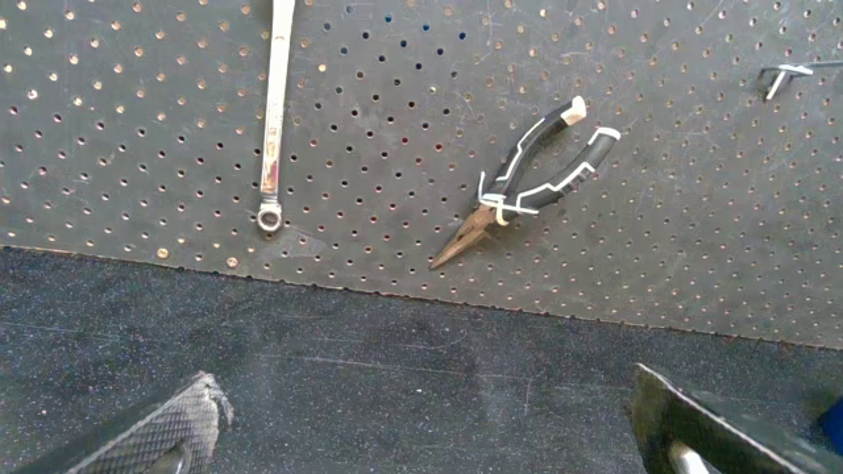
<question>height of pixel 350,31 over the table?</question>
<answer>190 millimetres</answer>
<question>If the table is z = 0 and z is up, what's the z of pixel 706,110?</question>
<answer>192 millimetres</answer>
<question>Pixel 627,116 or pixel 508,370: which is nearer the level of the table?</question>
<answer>pixel 508,370</answer>
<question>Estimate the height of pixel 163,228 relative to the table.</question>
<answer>31 millimetres</answer>
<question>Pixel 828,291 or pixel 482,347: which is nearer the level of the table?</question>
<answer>pixel 482,347</answer>
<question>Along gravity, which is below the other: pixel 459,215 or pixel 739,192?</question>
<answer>pixel 459,215</answer>
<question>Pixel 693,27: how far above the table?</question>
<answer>241 millimetres</answer>
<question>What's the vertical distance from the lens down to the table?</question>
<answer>227 millimetres</answer>
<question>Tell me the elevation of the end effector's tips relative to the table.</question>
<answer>148 millimetres</answer>
